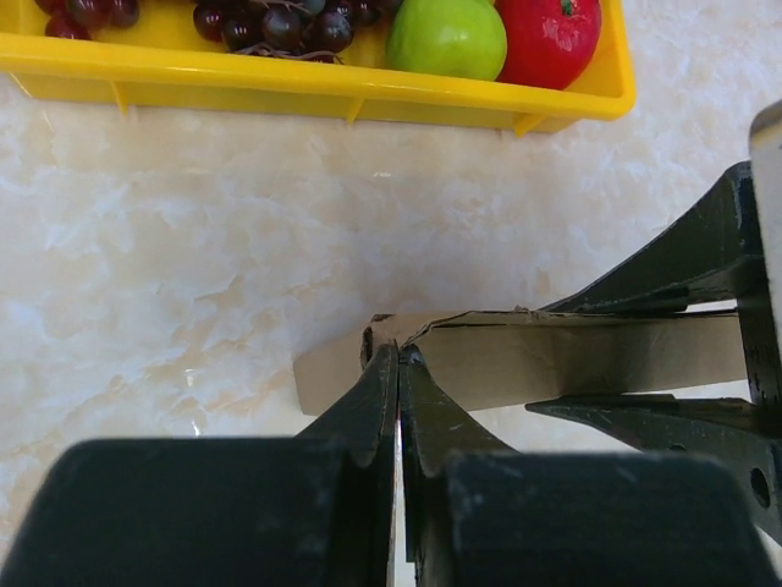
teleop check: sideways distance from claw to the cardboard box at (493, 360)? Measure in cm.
3.2 cm to the right.
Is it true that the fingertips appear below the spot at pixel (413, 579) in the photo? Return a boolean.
False.
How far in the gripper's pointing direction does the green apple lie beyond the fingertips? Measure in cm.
20.1 cm.
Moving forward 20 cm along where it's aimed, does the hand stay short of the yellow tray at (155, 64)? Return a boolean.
False
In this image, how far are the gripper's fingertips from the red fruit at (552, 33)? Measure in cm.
24.8 cm.
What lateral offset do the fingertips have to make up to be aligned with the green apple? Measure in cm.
2.2 cm to the right.
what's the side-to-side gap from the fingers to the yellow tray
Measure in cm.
11.0 cm to the left.
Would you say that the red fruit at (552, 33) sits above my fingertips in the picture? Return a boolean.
True.
